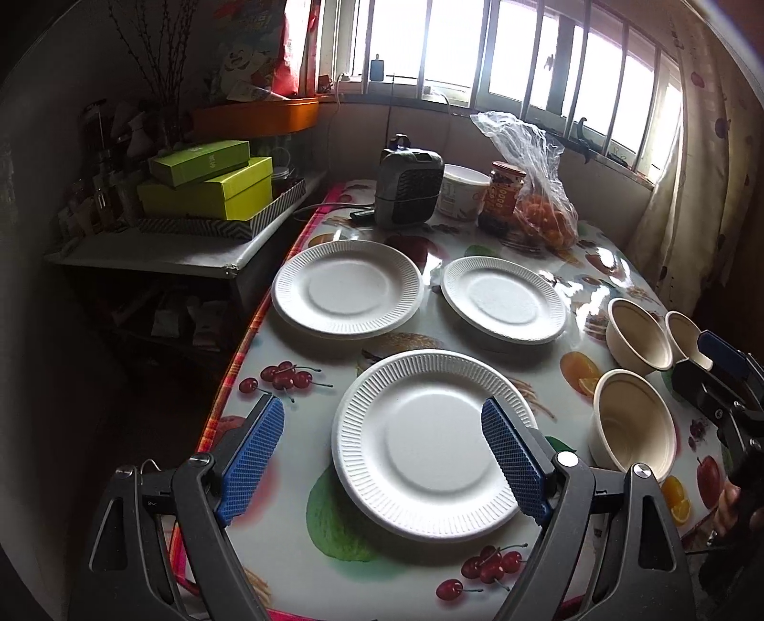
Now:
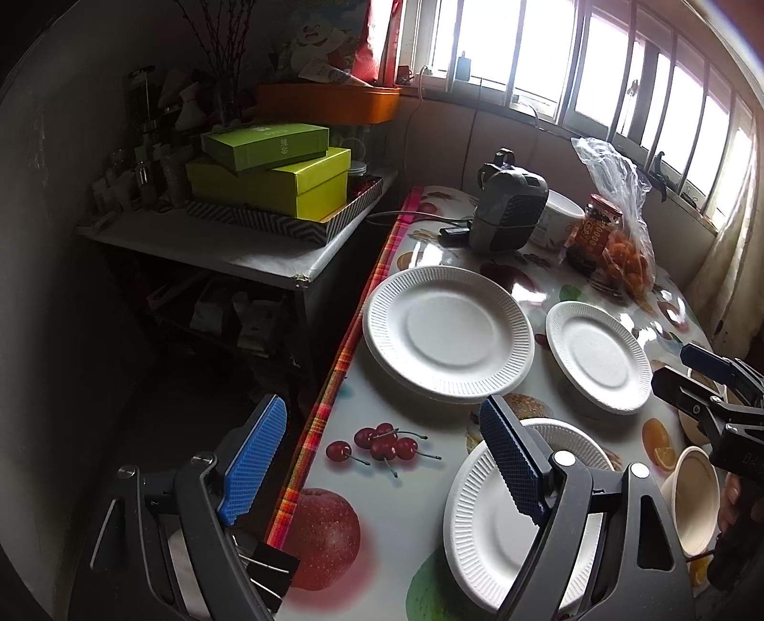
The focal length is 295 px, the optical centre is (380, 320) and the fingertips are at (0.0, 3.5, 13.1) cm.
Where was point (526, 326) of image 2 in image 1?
[416, 276]
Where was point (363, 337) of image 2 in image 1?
[271, 300]
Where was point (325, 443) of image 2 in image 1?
[238, 381]
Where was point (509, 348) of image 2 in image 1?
[399, 296]
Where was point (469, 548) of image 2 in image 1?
[358, 462]
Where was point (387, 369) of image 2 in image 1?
[290, 321]
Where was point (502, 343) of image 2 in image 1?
[394, 292]
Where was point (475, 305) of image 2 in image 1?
[371, 266]
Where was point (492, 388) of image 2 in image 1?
[378, 326]
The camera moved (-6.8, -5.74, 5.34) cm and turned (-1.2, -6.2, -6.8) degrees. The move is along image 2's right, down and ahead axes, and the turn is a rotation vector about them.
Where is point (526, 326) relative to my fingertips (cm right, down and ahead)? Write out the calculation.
Match in image 1: (416, 276)
Lens distortion: too large to triangulate
Depth by eye ≈ 28.5 cm
Right of the camera ≈ 15.5 cm
Down from the camera ≈ 0.6 cm
From the fingertips = (right, down, depth) - fingertips = (15.5, 0.6, 28.5) - (0.0, 3.5, 13.1) = (15.5, -2.9, 15.4) cm
Between the fingers? no
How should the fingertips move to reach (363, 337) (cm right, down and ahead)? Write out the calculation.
Match in image 1: (271, 300)
Lens distortion: too large to triangulate
Depth by eye ≈ 28.5 cm
Right of the camera = (x - centre x) * depth / focal length = (363 - 380) * 28.5 / 295 = -1.6 cm
Down from the camera = (y - centre y) * depth / focal length = (337 - 320) * 28.5 / 295 = 1.6 cm
From the fingertips = (right, down, depth) - fingertips = (-1.6, 1.6, 28.5) - (0.0, 3.5, 13.1) = (-1.6, -1.9, 15.4) cm
Between the fingers? no
